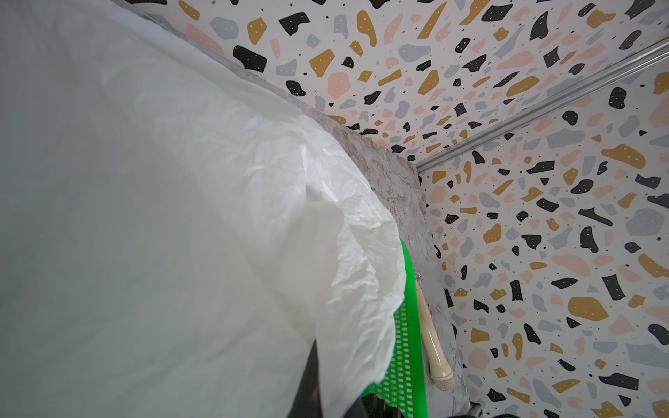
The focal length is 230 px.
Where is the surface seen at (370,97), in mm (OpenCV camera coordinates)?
(92, -264, 538)

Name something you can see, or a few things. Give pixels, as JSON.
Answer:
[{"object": "bag", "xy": [181, 217]}]

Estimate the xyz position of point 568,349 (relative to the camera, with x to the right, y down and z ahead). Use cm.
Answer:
(61.3, 30.9, 59.9)

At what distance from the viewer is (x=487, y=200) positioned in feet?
2.417

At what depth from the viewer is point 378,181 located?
0.617 meters

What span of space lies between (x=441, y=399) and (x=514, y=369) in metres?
0.282

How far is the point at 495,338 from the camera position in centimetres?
69.9

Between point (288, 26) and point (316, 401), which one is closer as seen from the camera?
point (316, 401)

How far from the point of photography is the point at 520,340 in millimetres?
661

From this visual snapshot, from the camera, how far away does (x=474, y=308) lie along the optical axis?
2.430ft

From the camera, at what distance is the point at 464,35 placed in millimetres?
432

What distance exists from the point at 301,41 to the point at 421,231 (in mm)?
565

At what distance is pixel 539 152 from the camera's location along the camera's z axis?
0.658 metres

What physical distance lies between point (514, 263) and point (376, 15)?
702mm

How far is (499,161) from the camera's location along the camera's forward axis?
71.9 centimetres

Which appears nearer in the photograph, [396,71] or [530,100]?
[396,71]

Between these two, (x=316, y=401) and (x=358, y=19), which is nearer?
(x=316, y=401)

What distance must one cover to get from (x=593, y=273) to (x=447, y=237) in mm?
343
